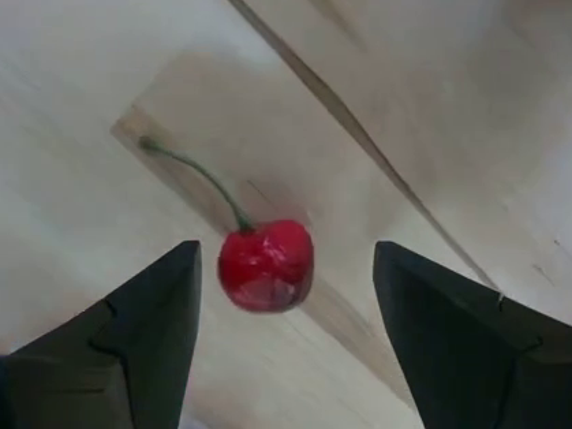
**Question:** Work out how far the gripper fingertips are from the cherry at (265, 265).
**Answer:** About 1.1 cm

